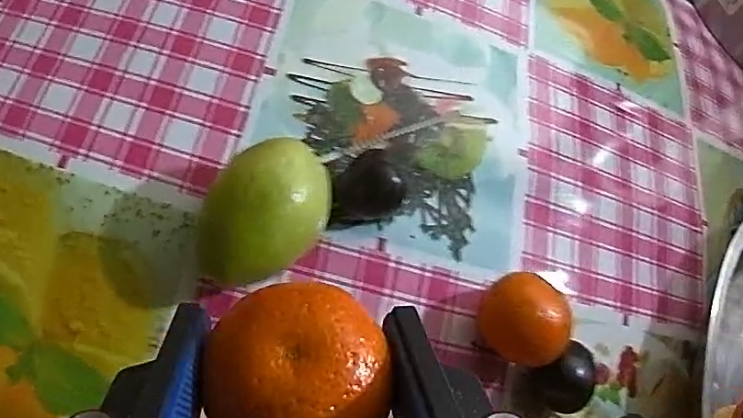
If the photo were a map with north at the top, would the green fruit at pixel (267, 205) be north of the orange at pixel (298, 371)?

Yes

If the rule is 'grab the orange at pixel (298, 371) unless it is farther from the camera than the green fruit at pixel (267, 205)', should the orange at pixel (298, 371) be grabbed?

Yes

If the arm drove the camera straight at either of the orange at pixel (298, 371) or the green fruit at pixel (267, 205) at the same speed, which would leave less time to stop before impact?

The orange

